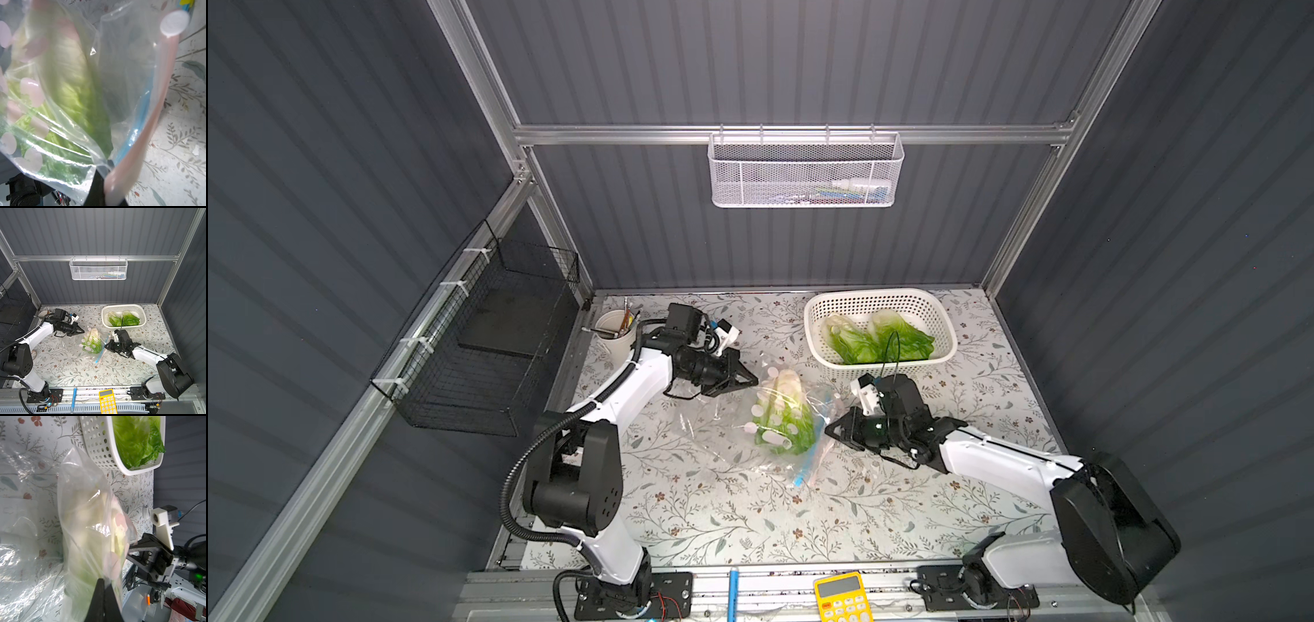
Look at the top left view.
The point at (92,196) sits 6.2 cm from the camera.
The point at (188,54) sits 11.2 cm from the camera.
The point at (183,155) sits 12.3 cm from the camera.
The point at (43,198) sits 40.1 cm from the camera.
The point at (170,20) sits 12.2 cm from the camera.
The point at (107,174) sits 7.9 cm from the camera.
